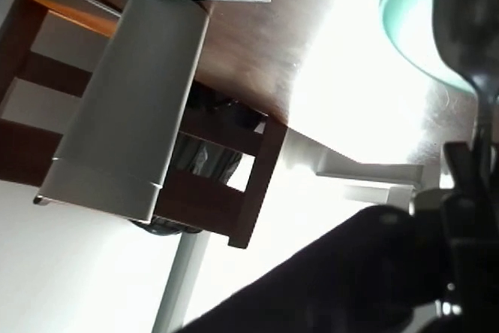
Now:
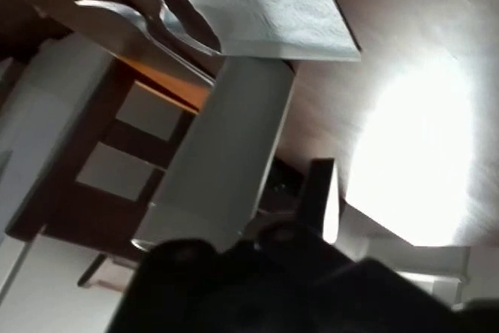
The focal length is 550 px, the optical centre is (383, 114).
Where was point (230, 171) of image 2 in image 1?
[138, 122]
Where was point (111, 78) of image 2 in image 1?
[18, 10]
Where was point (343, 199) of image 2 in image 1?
[284, 125]
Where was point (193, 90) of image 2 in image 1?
[109, 25]
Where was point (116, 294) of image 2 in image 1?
[76, 210]
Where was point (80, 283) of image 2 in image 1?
[36, 201]
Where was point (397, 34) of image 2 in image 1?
out of view
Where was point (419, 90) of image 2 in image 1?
[337, 30]
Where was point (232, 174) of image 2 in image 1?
[140, 125]
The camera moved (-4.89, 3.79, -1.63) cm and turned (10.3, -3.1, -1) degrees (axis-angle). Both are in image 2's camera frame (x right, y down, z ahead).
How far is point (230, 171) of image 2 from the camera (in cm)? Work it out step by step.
Match in image 1: (138, 122)
Lens distortion: small
Without the rotation = (138, 122) rotated by (-10.3, 3.1, 1) degrees = (168, 217)
Parallax in x = 168 - 230 = -62 px
Pixels from centre = 168 - 383 = -215 px
Depth = (focal length * move right - pixels from centre * move ahead) / parallax = (550 * (-4.89) - (-215) * (-1.63)) / (-62) = (-2689.5 - 350.45) / (-62) = -3039.95 / (-62) = 49.0 cm
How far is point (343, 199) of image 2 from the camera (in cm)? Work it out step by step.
Match in image 1: (284, 125)
Lens distortion: small
Without the rotation = (284, 125) rotated by (-10.3, 3.1, 1) degrees = (312, 223)
Parallax in x = 312 - 343 = -31 px
Pixels from centre = 312 - 383 = -71 px
Depth = (focal length * move right - pixels from centre * move ahead) / parallax = (550 * (-4.89) - (-71) * (-1.63)) / (-31) = (-2689.5 - 115.73) / (-31) = -2805.23 / (-31) = 90.5 cm
